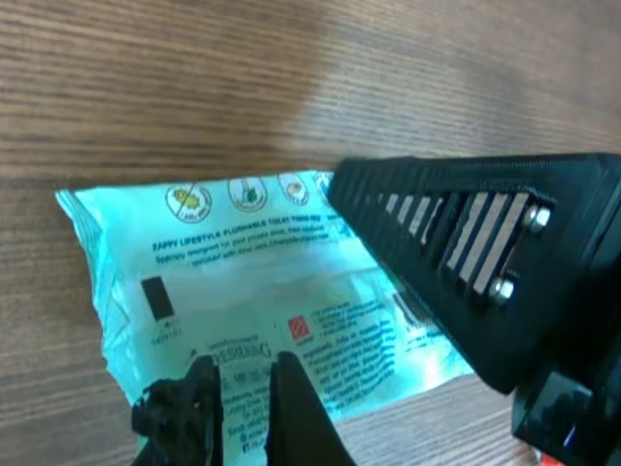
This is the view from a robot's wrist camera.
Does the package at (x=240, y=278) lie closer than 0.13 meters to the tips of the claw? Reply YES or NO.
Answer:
YES
